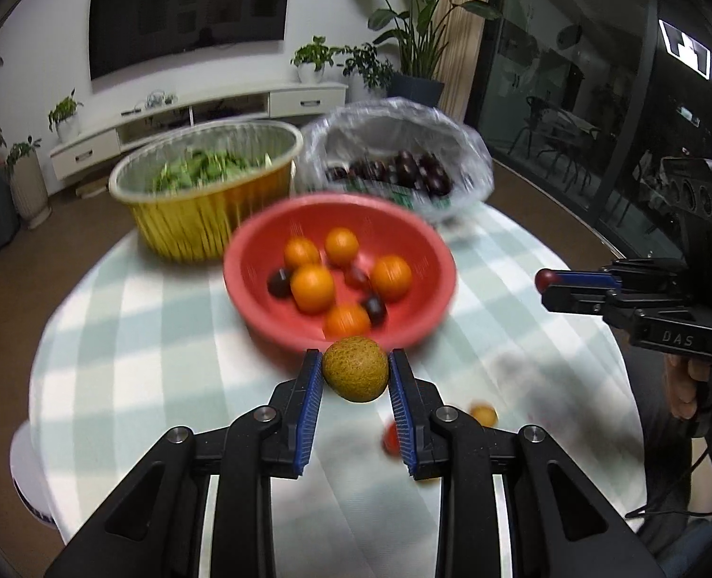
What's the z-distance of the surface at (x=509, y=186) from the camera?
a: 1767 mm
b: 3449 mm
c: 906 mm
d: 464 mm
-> a: 1767 mm
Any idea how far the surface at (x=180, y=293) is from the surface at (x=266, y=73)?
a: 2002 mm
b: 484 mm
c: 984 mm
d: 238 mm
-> a: 2002 mm
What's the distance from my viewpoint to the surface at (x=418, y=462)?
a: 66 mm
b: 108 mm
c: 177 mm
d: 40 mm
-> a: 66 mm
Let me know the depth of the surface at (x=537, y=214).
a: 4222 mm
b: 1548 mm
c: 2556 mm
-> b: 1548 mm
